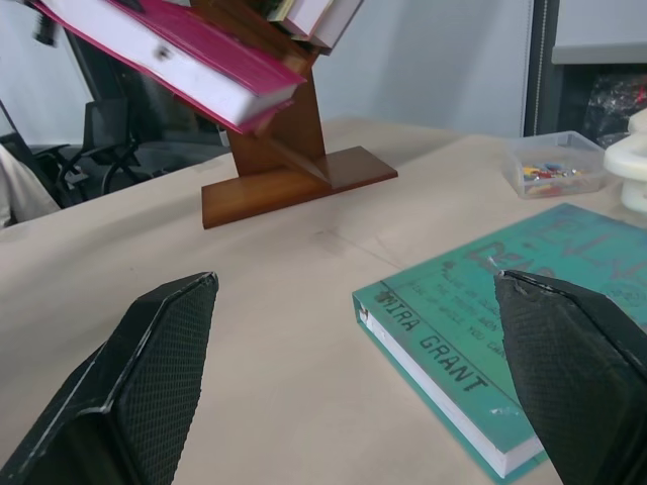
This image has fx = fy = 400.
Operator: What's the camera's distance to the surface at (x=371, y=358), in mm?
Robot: About 310 mm.
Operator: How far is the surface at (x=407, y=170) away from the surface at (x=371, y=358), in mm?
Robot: Roughly 378 mm.
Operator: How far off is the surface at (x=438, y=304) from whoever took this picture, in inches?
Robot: Maybe 11.9 in.
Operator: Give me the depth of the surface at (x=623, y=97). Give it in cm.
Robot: Roughly 81.0 cm.
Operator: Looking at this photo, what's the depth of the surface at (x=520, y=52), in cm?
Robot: Roughly 76.7 cm from the viewpoint.
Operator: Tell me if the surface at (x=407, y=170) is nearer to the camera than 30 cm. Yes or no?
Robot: No
